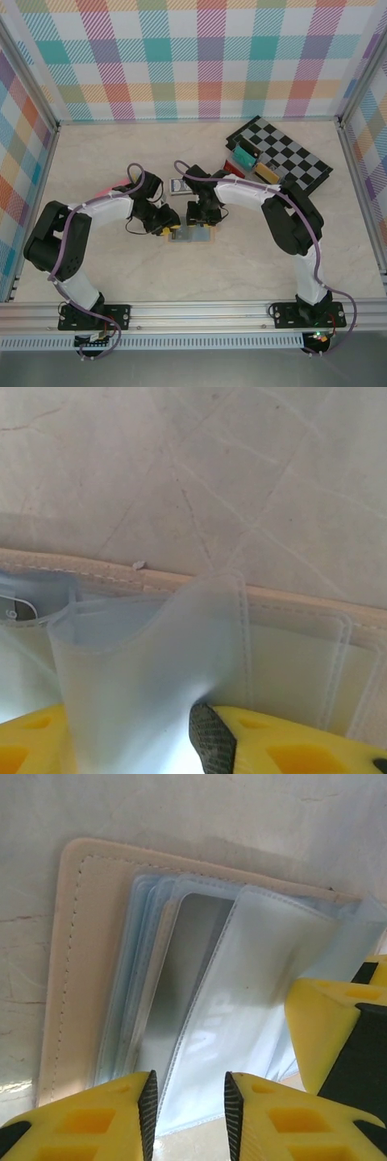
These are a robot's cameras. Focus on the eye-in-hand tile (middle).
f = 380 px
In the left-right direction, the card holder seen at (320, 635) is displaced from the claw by 3.5 cm right.
